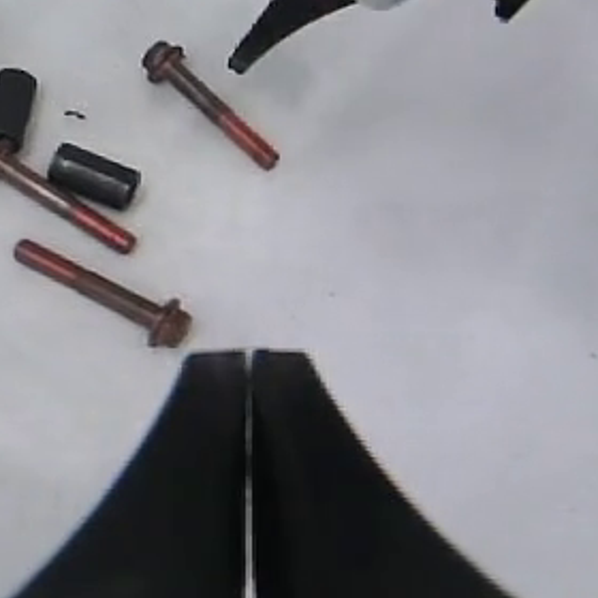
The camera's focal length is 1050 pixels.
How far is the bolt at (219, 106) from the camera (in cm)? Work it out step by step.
Real span ≈ 7.0 cm
Edges: (149, 52), (277, 152)
Apparent span = √((277 - 149)² + (152 - 52)²) = 162 px
Distance from the camera = focal length × real span / apparent span = 1050 × 7.0 / 162 = 45.4 cm
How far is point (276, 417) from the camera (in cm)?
9.8
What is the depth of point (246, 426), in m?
0.099
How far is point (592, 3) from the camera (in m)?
0.517
